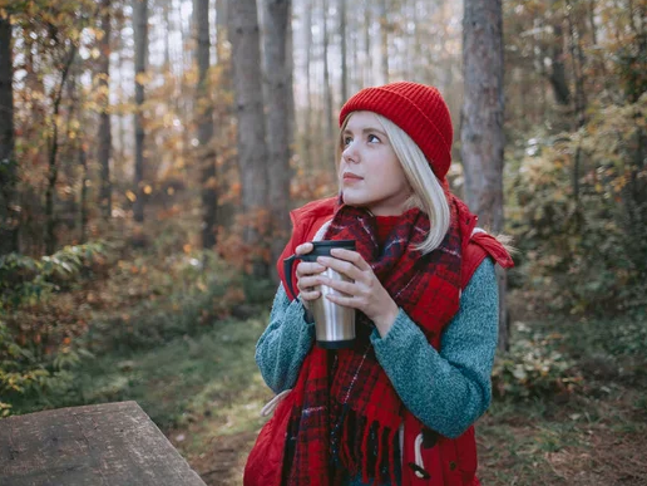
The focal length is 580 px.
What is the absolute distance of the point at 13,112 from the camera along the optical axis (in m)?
5.93

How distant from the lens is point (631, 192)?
707 centimetres

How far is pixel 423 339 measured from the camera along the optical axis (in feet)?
5.20

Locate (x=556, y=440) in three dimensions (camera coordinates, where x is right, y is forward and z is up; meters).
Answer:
(1.62, 3.98, -1.37)

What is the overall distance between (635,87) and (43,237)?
7385 mm

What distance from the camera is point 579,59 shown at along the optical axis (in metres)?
8.87

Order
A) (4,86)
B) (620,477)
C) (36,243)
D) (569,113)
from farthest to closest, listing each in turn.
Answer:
1. (569,113)
2. (36,243)
3. (4,86)
4. (620,477)

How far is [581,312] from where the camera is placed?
713 centimetres

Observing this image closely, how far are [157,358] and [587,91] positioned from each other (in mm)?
7427

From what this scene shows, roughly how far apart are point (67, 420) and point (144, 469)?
1.94ft

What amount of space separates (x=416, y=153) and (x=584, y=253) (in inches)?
252

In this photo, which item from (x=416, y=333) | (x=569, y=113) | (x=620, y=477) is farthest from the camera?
(x=569, y=113)

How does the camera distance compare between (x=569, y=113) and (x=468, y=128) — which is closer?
(x=468, y=128)

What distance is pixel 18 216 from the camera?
6462 millimetres

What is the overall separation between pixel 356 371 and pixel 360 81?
3838 centimetres

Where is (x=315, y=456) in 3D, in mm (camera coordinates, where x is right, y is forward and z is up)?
(-23, 1666, -614)

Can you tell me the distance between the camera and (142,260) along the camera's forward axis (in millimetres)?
11589

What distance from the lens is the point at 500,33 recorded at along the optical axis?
4773mm

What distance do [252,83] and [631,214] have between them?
6.35 metres

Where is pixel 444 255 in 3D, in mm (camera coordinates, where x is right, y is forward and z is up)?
(356, 1690, -37)

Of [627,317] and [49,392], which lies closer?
[49,392]

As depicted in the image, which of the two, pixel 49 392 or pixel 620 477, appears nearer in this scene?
pixel 620 477

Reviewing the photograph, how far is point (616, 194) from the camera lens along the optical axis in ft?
23.6
